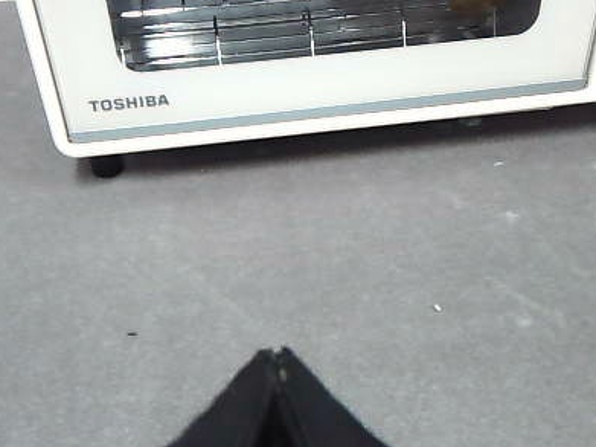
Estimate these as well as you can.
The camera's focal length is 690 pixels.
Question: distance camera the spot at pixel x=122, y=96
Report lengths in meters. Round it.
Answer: 0.36 m.

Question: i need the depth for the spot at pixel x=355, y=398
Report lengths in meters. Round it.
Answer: Roughly 0.26 m from the viewpoint.

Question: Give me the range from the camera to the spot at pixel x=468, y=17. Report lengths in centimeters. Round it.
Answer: Around 37 cm.

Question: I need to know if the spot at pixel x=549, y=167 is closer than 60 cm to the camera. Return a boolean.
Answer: true

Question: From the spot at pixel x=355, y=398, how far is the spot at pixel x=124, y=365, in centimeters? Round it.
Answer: I'd say 10 cm.

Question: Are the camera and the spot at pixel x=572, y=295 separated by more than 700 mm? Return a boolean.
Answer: false

